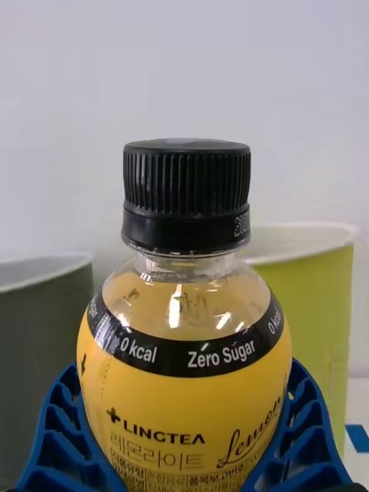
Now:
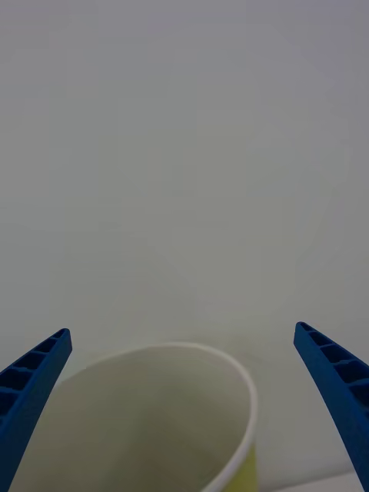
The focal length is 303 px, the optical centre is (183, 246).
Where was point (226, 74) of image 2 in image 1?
out of view
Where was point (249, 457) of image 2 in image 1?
[350, 247]
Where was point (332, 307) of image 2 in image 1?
out of view
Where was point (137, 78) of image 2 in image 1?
out of view
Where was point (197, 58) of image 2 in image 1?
out of view
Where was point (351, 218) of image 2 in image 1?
out of view
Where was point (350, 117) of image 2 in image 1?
out of view
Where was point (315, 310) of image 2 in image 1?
out of view
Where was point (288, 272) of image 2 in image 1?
out of view
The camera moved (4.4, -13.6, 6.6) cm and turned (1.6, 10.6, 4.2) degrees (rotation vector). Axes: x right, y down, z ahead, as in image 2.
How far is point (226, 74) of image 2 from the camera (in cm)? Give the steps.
In image 1: out of view, so can't triangulate
Depth by eye ≈ 31.4 cm
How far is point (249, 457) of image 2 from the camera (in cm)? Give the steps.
In image 1: (350, 247)
Lens distortion: small
With the camera's turn undone = (350, 247) rotated by (-1.6, -10.6, -4.2) degrees = (283, 246)
Shift in y = 246 - 457 = -211 px
Pixels from centre = 246 - 246 = 0 px
Depth = (focal length × move down - pixels from centre × move ahead) / shift = (303 × (-13.6) - 0 × 6.6) / (-211) = (-4120.8 - 0) / (-211) = -4120.8 / (-211) = 19.5 cm
